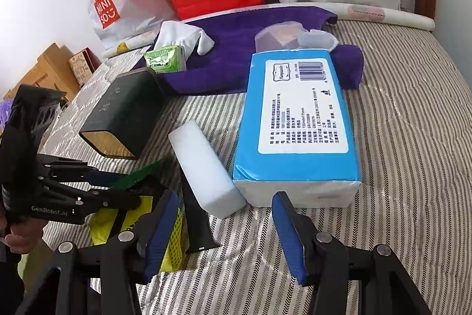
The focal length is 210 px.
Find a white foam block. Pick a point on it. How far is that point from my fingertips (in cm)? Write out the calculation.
Where the fingertips would meet: pixel (226, 200), depth ~ 12.9 cm
White foam block: pixel (217, 195), depth ~ 15.0 cm
Ahead = object depth - fingertip depth = 15.0 - 12.9 = 2.1 cm
Right of the fingertips ~ -0.7 cm
Down from the fingertips ~ 0.3 cm
Distance = sqrt(ahead**2 + right**2 + down**2) = sqrt(2.1**2 + (-0.7)**2 + 0.3**2) = 2.2 cm
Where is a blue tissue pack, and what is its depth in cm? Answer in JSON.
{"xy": [296, 147], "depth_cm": 14.1}
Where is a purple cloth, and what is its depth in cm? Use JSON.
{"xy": [219, 71], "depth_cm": 26.5}
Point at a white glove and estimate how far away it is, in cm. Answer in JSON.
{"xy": [175, 32], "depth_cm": 36.4}
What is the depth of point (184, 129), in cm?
19.1
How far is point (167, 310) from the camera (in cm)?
14.5
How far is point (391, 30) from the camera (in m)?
0.287
